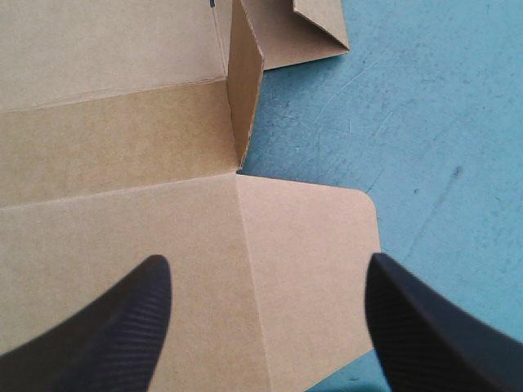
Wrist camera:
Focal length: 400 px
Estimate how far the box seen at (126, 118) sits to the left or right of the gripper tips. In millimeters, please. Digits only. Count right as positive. -112
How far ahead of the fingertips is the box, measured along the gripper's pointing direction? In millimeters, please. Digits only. 224
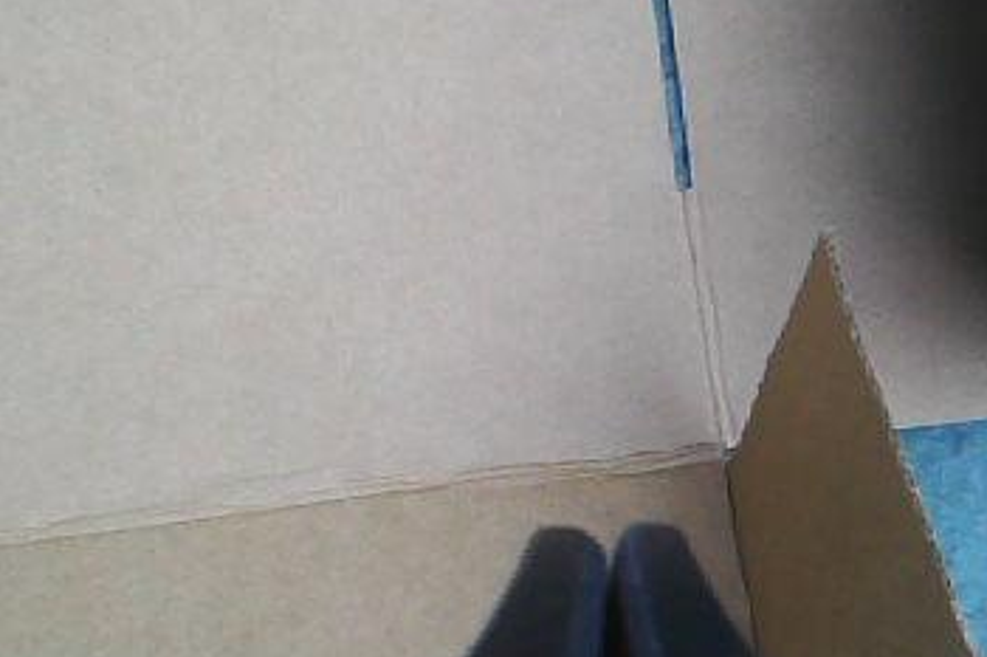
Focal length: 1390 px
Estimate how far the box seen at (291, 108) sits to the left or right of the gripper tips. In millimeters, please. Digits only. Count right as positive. -70
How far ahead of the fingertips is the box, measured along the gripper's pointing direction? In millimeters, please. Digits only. 218
